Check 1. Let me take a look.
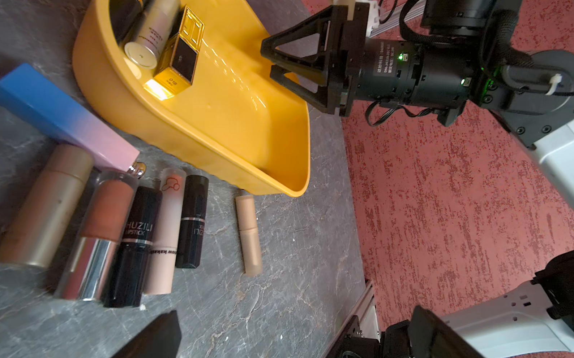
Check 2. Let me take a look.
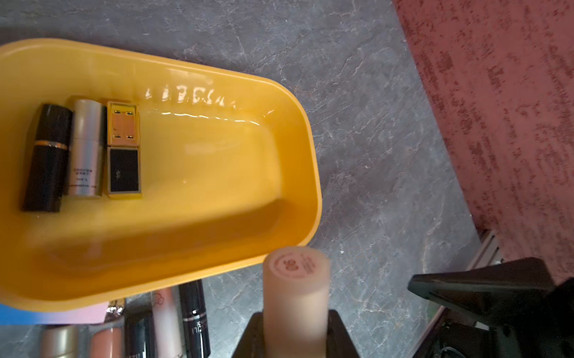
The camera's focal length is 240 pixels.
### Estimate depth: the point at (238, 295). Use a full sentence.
In camera coordinates, the point at (238, 295) has a depth of 0.258 metres.

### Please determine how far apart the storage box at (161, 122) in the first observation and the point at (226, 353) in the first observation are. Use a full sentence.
Between the storage box at (161, 122) in the first observation and the point at (226, 353) in the first observation, the distance is 0.212 metres.

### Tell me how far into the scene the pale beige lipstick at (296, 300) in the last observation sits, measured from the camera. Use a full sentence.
The pale beige lipstick at (296, 300) in the last observation appears at a camera distance of 0.066 metres.

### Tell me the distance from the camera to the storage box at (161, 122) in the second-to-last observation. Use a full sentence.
The camera is separated from the storage box at (161, 122) in the second-to-last observation by 0.159 metres.

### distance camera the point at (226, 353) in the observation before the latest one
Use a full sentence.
Along the camera's viewing axis, the point at (226, 353) in the observation before the latest one is 0.238 metres out.

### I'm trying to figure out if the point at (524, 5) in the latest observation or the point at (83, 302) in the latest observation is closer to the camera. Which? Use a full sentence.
Weighing the point at (524, 5) in the latest observation against the point at (83, 302) in the latest observation for camera distance, the nearer is the point at (83, 302) in the latest observation.

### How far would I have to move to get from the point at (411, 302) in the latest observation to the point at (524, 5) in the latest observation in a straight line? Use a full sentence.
distance from the point at (411, 302) in the latest observation to the point at (524, 5) in the latest observation is roughly 0.540 metres

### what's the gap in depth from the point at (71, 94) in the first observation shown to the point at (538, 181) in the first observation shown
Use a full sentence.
The difference in camera distance, the point at (538, 181) in the first observation shown minus the point at (71, 94) in the first observation shown, is 0.406 metres.

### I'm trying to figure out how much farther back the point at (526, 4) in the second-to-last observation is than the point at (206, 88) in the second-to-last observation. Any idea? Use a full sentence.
The camera's distance to the point at (526, 4) in the second-to-last observation is greater than its distance to the point at (206, 88) in the second-to-last observation by 0.329 metres.

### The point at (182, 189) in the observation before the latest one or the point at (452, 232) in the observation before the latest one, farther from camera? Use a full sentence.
Between the point at (452, 232) in the observation before the latest one and the point at (182, 189) in the observation before the latest one, the one that lies farther from the camera is the point at (452, 232) in the observation before the latest one.

